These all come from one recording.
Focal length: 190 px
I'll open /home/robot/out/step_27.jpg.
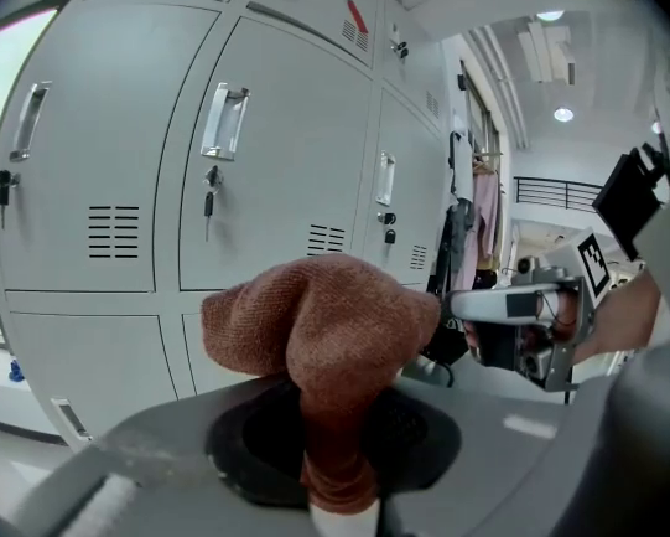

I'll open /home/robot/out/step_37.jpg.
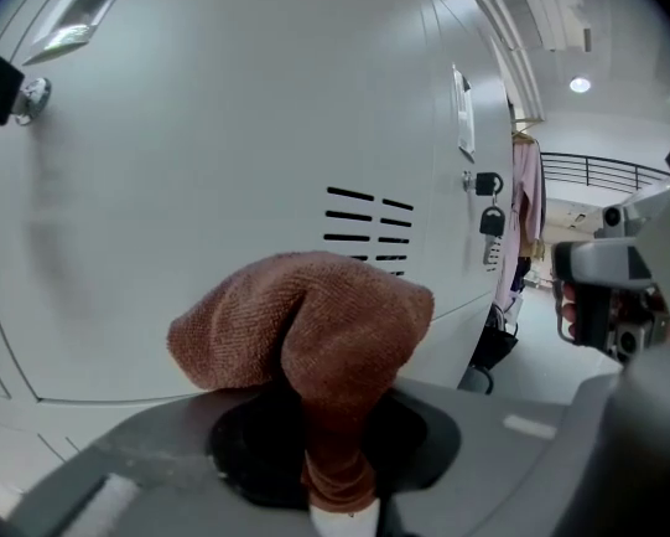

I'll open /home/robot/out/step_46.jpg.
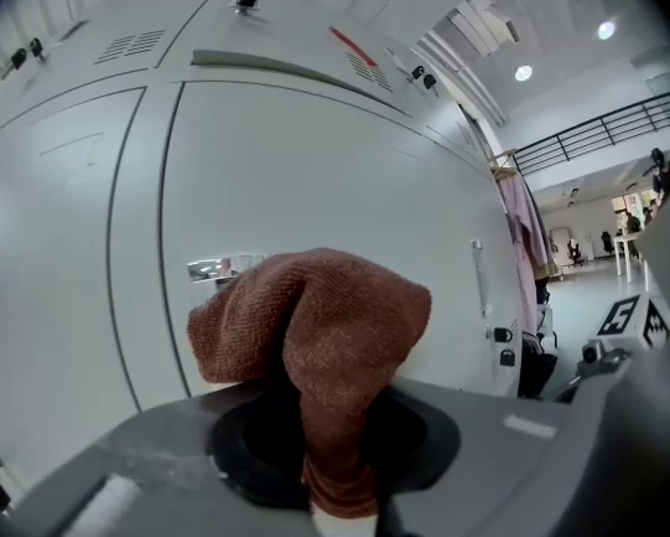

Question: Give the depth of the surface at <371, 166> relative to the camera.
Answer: 153 millimetres.

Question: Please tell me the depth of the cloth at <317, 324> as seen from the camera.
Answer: 67 millimetres.

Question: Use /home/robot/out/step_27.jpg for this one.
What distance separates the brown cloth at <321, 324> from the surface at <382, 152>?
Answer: 382 millimetres.

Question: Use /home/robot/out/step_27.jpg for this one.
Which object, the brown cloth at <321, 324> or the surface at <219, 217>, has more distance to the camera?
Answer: The surface at <219, 217>.

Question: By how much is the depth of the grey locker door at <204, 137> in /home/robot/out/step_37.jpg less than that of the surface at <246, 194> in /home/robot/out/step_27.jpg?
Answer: 164 millimetres.

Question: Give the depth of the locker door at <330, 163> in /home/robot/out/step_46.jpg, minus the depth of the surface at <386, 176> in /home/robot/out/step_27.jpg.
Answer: -222 millimetres.

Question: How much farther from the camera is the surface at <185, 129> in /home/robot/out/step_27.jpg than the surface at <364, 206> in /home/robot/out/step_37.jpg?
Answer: 50 millimetres.

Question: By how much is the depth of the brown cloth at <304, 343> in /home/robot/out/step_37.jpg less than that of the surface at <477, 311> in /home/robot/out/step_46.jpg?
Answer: 152 millimetres.

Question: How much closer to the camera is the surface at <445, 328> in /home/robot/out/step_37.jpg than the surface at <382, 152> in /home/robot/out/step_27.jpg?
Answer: 127 millimetres.

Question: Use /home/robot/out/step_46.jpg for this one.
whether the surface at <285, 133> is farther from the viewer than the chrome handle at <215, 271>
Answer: Yes.

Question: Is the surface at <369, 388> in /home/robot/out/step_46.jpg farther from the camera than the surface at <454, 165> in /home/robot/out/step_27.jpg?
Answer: No.

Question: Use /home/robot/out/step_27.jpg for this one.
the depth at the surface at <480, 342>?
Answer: 160 millimetres.

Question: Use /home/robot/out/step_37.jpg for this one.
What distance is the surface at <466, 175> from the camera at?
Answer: 161 millimetres.

